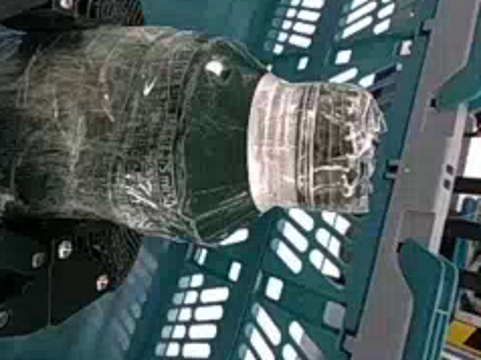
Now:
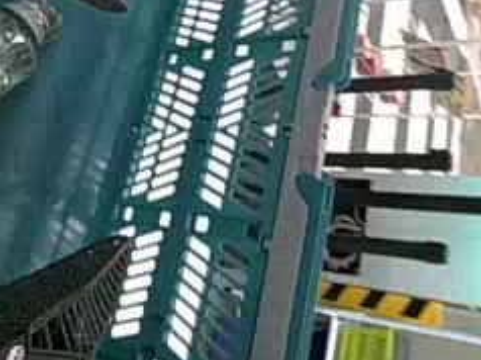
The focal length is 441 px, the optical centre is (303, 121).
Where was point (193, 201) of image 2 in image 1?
[265, 254]
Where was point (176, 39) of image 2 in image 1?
[274, 46]
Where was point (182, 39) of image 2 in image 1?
[278, 46]
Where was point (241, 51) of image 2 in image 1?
[342, 57]
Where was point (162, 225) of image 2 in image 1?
[231, 279]
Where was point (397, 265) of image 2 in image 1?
out of view
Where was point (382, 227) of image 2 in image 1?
out of view
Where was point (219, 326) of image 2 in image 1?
out of view
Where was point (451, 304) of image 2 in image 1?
out of view
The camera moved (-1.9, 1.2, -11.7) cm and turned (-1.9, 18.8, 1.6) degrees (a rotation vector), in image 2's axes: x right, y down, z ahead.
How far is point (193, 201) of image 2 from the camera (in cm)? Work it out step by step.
Same point in image 1: (265, 254)
Lens distortion: small
Without the rotation = (265, 254) rotated by (1.9, -18.8, -1.6) degrees = (114, 252)
Shift in x = 114 − 193 = -79 px
Pixels from centre = 114 − 303 = -189 px
Depth = (focal length × move right − pixels from centre × move ahead) ÷ shift = (441 × (-1.9) − (-189) × (-11.7)) ÷ (-79) = (-837.9 − 2211.3) ÷ (-79) = -3049.2 ÷ (-79) = 38.6 cm
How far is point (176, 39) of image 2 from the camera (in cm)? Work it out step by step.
Same point in image 1: (274, 46)
Lens distortion: small
Without the rotation = (274, 46) rotated by (1.9, -18.8, -1.6) degrees = (116, 27)
Shift in x = 116 − 176 = -60 px
Pixels from centre = 116 − 303 = -187 px
Depth = (focal length × move right − pixels from centre × move ahead) ÷ shift = (441 × (-1.9) − (-187) × (-11.7)) ÷ (-60) = (-837.9 − 2187.9) ÷ (-60) = -3025.8 ÷ (-60) = 50.4 cm
